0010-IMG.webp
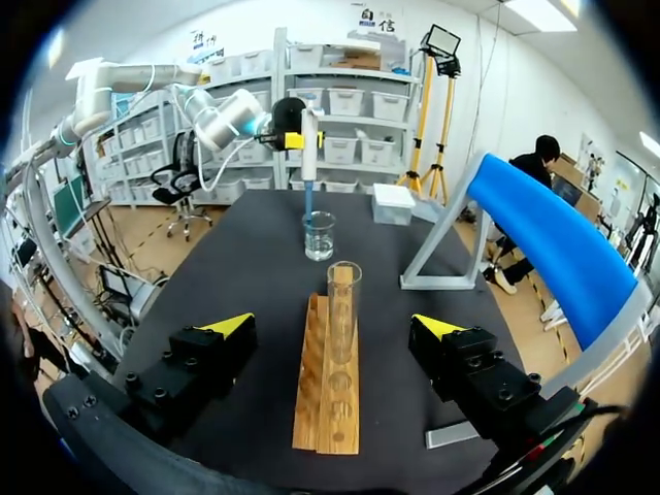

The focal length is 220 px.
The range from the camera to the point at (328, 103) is 1.58m.
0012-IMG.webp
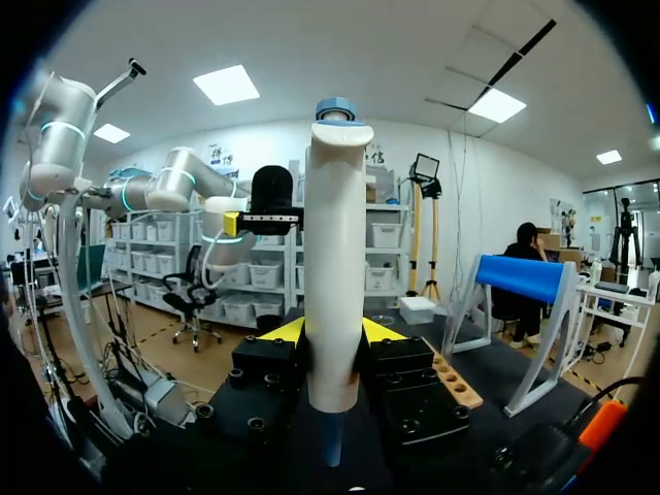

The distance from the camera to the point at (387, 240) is 2.04m.
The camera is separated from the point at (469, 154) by 2.54m.
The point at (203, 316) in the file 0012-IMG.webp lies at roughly 2.08m from the camera.
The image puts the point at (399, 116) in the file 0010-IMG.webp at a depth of 1.52m.
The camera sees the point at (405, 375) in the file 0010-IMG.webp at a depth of 0.25m.
